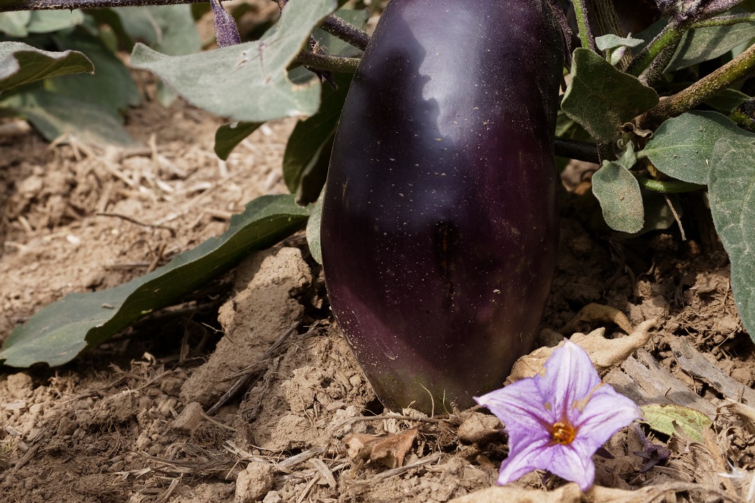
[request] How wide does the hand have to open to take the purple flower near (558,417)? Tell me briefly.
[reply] Best guess: 4.8 cm.
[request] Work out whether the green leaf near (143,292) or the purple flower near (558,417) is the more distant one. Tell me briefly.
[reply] That's the green leaf.
